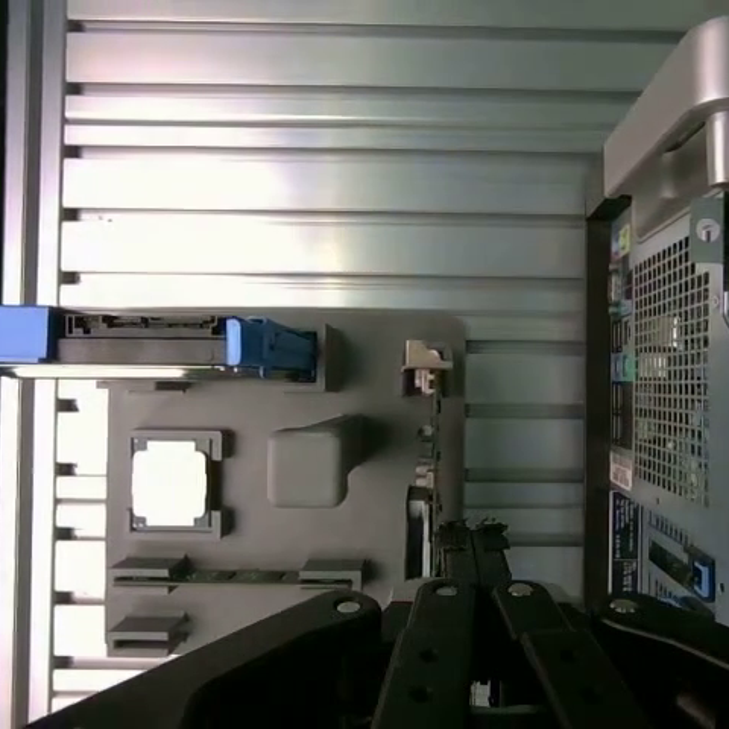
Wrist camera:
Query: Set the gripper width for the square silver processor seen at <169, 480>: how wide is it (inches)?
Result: about 1.7 inches
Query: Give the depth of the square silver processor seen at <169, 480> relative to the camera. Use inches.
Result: about 13.7 inches
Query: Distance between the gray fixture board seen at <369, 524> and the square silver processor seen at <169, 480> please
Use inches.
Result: about 4.8 inches
